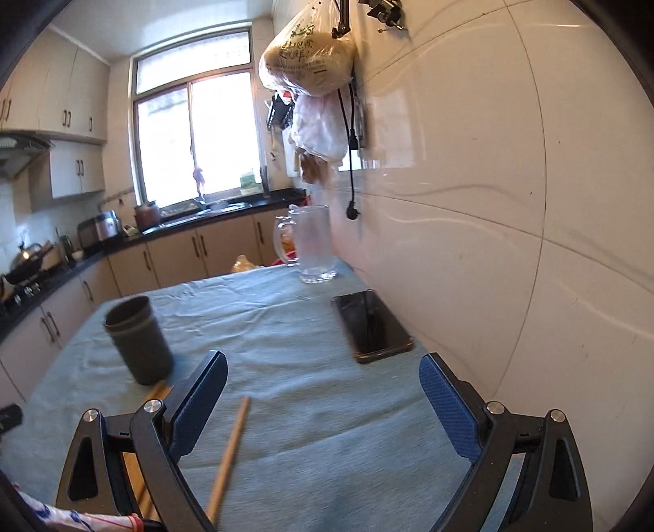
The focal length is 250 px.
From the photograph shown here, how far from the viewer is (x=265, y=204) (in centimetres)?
143.9

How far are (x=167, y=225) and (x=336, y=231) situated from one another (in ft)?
3.793

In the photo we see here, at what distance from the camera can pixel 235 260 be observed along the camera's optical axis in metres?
1.518

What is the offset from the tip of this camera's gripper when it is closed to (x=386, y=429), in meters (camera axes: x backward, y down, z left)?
(-0.073, 0.102, -0.059)

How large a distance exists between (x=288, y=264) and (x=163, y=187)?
1.926 meters

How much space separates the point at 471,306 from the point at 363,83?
1.799 ft

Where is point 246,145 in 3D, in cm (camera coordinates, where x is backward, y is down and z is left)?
(-180.2, -114.3, 63.6)

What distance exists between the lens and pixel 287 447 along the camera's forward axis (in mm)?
195

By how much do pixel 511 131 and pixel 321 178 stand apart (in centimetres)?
92.8

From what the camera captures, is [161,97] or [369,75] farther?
[161,97]

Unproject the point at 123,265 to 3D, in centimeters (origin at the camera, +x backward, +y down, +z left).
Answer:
(-130.4, -11.7, 134.7)

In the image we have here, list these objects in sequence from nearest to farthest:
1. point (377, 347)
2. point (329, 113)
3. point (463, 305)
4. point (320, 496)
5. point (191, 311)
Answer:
point (320, 496) → point (377, 347) → point (463, 305) → point (191, 311) → point (329, 113)

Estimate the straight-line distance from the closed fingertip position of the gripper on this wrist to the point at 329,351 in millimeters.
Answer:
200

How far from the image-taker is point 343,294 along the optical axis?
0.465m

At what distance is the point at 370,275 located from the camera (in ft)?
2.411

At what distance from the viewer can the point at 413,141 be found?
38.0cm

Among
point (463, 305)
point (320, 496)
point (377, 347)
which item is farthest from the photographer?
point (463, 305)

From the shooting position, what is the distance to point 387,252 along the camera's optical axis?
0.595 meters

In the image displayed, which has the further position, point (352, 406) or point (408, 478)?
point (352, 406)

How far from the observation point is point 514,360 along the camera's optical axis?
9.96 inches

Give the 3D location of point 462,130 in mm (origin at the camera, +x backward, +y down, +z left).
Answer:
(-264, -213, -196)

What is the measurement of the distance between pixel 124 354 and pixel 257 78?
222.4 cm

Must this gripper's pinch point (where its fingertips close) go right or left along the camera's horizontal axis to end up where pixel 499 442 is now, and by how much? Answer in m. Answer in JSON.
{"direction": "right", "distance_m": 0.049}

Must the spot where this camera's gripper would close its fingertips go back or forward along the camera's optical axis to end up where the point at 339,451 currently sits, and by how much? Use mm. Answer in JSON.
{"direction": "forward", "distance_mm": 57}

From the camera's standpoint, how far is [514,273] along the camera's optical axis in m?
0.247

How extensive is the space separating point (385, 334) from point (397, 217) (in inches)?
11.32

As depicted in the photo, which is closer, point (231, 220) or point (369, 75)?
point (369, 75)
